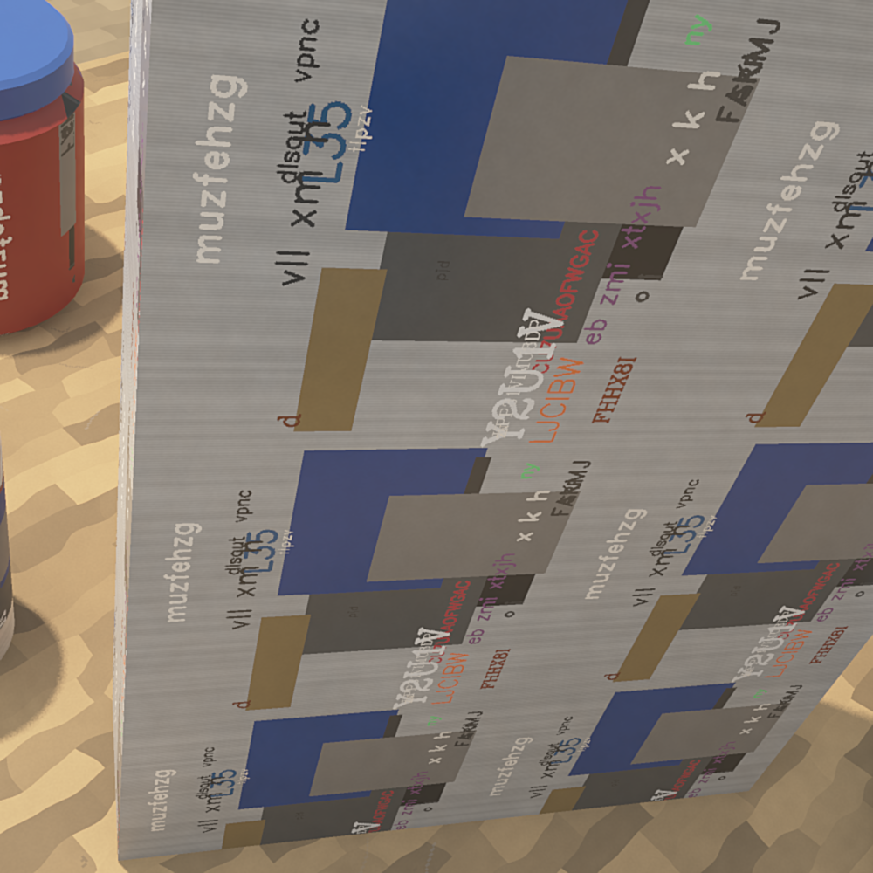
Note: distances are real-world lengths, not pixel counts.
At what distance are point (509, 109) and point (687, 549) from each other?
0.132 meters

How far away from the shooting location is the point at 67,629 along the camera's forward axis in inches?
14.85

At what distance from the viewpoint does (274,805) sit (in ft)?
1.064

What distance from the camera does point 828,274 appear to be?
0.717 ft

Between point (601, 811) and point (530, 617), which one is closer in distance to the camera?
point (530, 617)

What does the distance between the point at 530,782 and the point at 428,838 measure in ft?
0.116

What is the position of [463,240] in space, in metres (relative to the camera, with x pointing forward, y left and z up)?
(0.194, -0.004, 0.032)

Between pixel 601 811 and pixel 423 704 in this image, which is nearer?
pixel 423 704

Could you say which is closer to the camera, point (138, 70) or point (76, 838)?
point (138, 70)

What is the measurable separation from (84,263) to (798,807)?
13.29 inches

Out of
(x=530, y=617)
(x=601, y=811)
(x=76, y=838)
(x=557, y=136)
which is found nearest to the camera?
(x=557, y=136)

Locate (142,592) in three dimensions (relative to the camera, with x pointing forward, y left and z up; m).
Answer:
(0.244, 0.060, -0.032)

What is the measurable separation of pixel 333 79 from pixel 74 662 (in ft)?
0.835

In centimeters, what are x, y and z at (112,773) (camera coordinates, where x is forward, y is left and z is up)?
(34.7, 9.5, -9.8)

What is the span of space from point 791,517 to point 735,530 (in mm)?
13

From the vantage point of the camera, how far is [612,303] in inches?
8.35

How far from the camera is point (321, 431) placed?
0.723 feet

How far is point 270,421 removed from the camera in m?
0.216

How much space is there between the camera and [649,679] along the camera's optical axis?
317 mm

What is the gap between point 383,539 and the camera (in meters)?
0.248

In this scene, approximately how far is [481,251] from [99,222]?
36.7cm

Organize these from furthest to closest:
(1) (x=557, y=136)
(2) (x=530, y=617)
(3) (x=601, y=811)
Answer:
(3) (x=601, y=811)
(2) (x=530, y=617)
(1) (x=557, y=136)

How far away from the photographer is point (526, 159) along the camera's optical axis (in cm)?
18.5
